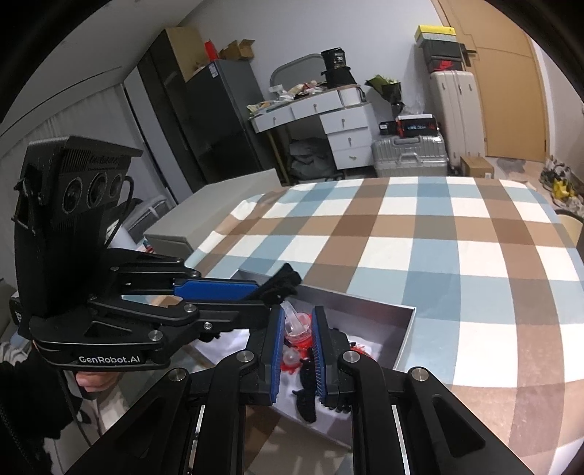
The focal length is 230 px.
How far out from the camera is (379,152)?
1.211 metres

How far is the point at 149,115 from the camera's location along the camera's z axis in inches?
79.68

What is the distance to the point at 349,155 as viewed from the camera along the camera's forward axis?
1.554m

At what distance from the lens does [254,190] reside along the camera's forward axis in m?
0.595

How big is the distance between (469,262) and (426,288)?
0.225 feet

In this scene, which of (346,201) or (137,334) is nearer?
(137,334)

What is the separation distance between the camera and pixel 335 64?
112.8 cm

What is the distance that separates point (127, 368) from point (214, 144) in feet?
7.743

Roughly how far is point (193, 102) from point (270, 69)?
81.5 cm

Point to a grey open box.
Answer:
(405,331)

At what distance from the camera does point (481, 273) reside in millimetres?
188

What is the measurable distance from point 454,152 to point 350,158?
774 mm

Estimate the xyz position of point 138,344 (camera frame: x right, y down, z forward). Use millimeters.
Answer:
(-67, 38, 71)

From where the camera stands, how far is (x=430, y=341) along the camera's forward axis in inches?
6.39

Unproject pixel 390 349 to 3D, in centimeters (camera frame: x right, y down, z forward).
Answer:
(7.7, 8.0, 16.7)

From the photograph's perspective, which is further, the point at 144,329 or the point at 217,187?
the point at 217,187

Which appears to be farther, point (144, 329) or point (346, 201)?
point (346, 201)

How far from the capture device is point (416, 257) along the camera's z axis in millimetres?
247
